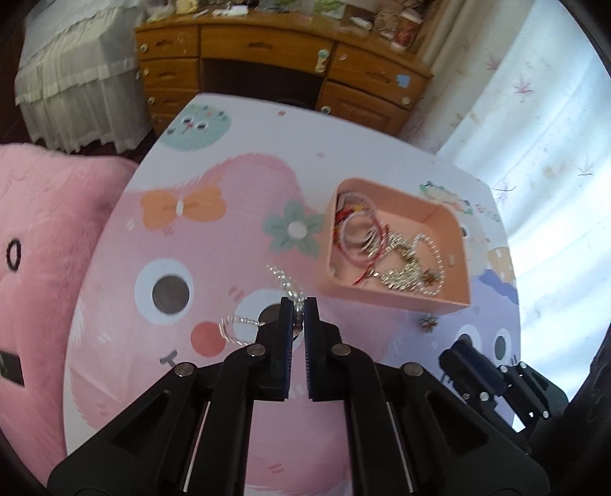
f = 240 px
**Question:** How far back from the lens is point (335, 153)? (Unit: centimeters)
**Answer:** Around 33.0 cm

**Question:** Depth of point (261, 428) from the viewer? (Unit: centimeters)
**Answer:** Around 16.2 cm

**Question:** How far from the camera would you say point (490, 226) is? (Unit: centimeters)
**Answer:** Around 34.8 cm

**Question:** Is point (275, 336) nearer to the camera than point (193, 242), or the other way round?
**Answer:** Point (275, 336)

